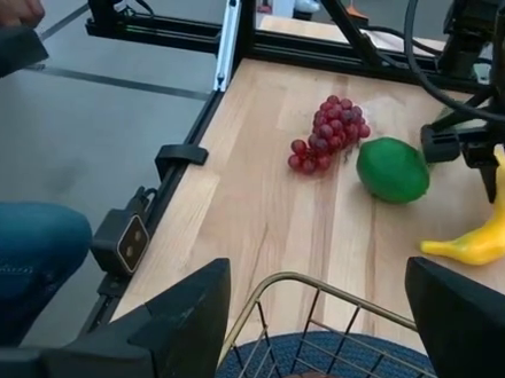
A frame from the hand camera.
How far should I advance the hand so its fingertips are level with the green lime-like fruit at (x=390, y=164)? Give it in centimeters. 30
How far in front of the end effector tip, along its axis, is the banana? Give it in centimeters. 24
Exercise: find the lateral displacement from the fingertips to the banana. Give it in centimeters. Count right as positive. +20
Measure the sideways offset of the green lime-like fruit at (x=390, y=164) from the jaws. Give it in centimeters. Positive means right. +11
